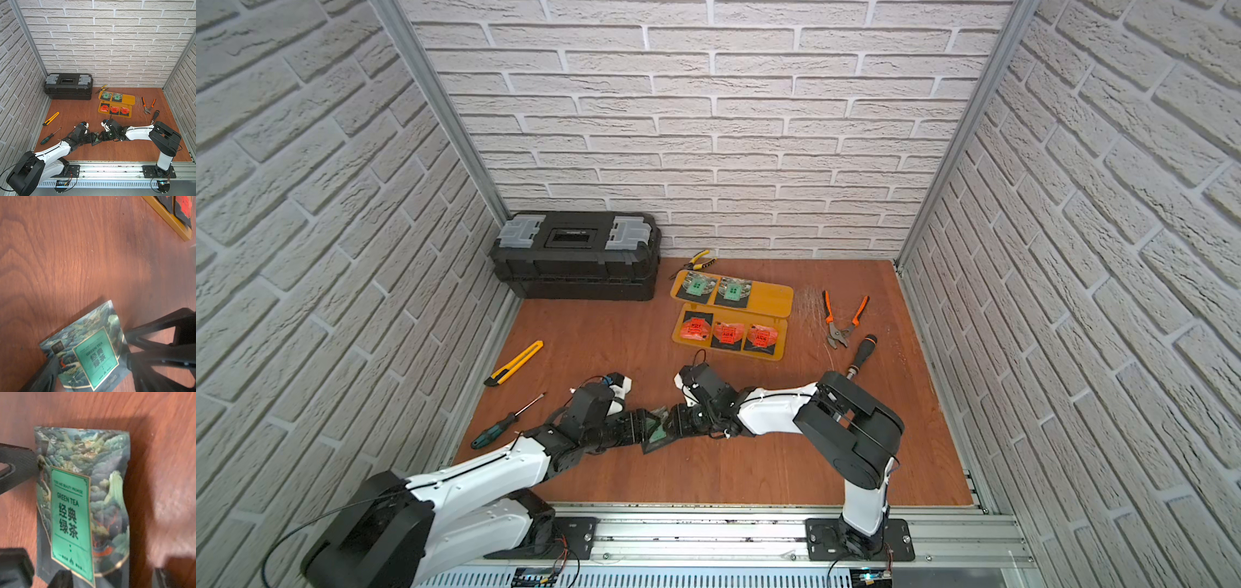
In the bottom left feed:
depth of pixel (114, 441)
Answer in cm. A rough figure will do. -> Approximately 9 cm.
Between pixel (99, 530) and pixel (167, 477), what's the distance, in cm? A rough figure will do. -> 4 cm or so.
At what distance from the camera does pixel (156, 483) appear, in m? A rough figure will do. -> The depth is 0.09 m.
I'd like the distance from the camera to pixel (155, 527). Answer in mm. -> 98 mm, roughly.
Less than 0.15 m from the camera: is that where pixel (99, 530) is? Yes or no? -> yes
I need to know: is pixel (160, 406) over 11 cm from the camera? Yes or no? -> no
